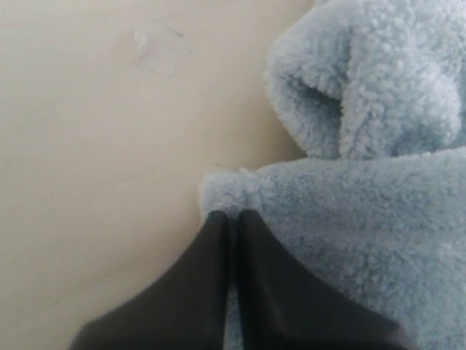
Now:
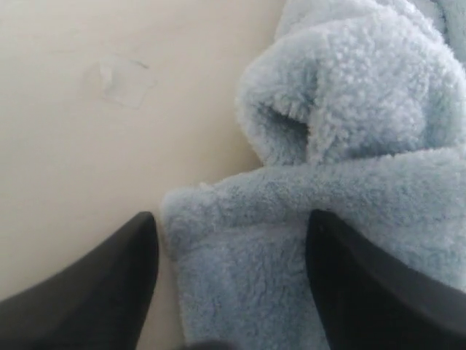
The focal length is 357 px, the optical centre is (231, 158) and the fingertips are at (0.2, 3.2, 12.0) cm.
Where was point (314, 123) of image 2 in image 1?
[346, 100]
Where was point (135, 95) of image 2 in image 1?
[167, 63]
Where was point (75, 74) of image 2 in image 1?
[110, 39]
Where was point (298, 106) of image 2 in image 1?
[328, 78]
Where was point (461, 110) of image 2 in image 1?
out of view
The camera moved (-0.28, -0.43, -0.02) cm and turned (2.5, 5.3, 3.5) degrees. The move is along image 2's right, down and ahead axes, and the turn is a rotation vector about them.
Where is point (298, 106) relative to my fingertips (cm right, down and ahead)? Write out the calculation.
In image 1: (328, 78)
Lens distortion: small
Without the rotation = (328, 78) rotated by (-2.5, -5.3, -3.5) degrees = (288, 91)
Parallax in y = 91 - 106 = -15 px
Pixels from centre = 91 - 158 = -67 px
Depth = (focal length × move down - pixels from centre × move ahead) / parallax = (357 × (-0.43) - (-67) × (-0.02)) / (-15) = (-153.51 - 1.34) / (-15) = -154.85 / (-15) = 10.3 cm
Right of the camera = (x - centre x) × depth / focal length = (298 - 231) × 10.3 / 357 = 1.9 cm
Down from the camera = (y - centre y) × depth / focal length = (106 - 158) × 10.3 / 357 = -1.5 cm
From the fingertips = (right, down, depth) - fingertips = (1.9, -1.5, 10.3) - (0.2, 3.2, 12.0) = (1.7, -4.7, -1.7) cm
Between the fingers? no
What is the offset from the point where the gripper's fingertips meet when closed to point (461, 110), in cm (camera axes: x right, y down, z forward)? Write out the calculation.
In image 1: out of view, so can't triangulate
Estimated depth ≈ 10.5 cm
Right of the camera = (x - centre x) × depth / focal length = (461 - 231) × 10.5 / 357 = 6.8 cm
Down from the camera = (y - centre y) × depth / focal length = (110 - 158) × 10.5 / 357 = -1.4 cm
From the fingertips = (right, down, depth) - fingertips = (6.8, -1.4, 10.5) - (0.2, 3.2, 12.0) = (6.6, -4.6, -1.5) cm
Between the fingers? no
